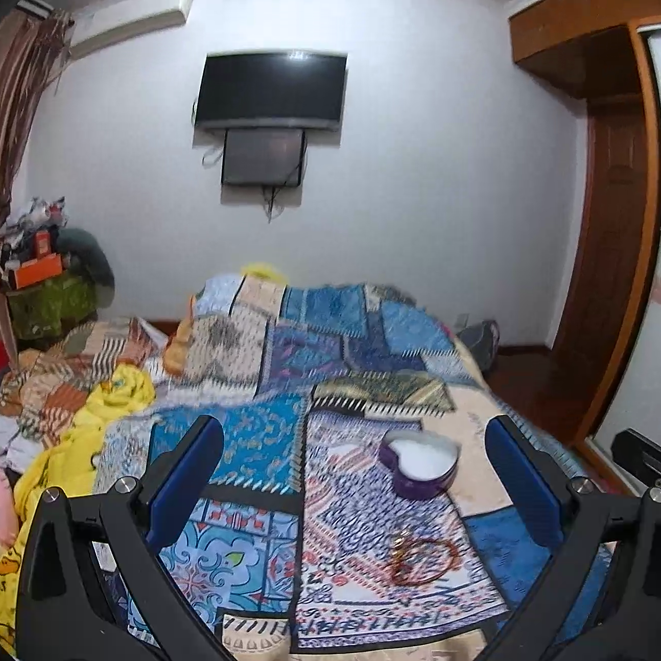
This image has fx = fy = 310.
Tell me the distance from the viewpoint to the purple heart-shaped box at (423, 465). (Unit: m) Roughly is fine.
0.33

